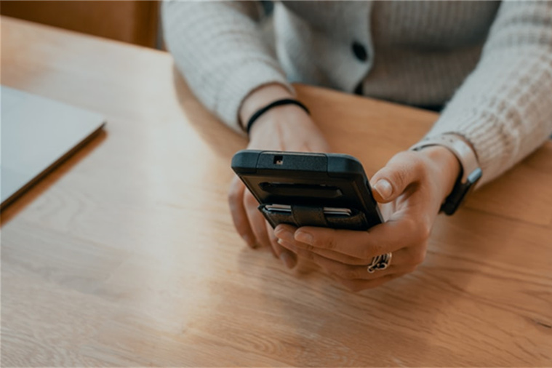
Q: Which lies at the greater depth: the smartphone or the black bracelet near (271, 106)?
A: the black bracelet
